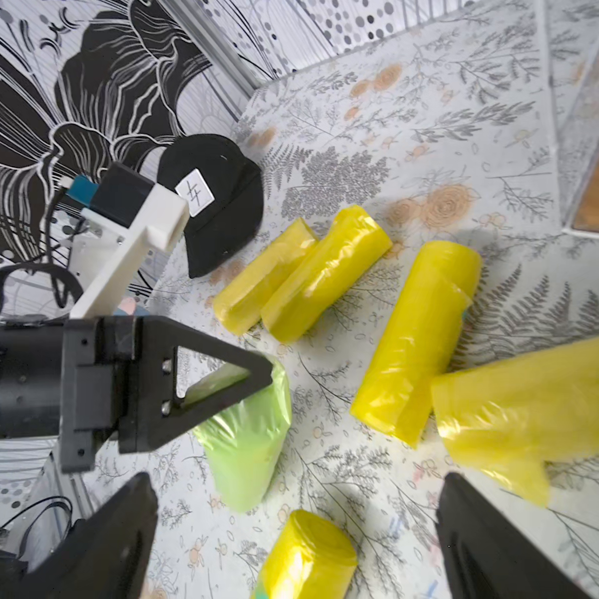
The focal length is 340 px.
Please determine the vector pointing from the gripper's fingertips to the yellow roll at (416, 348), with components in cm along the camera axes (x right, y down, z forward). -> (7.9, -2.1, 12.7)
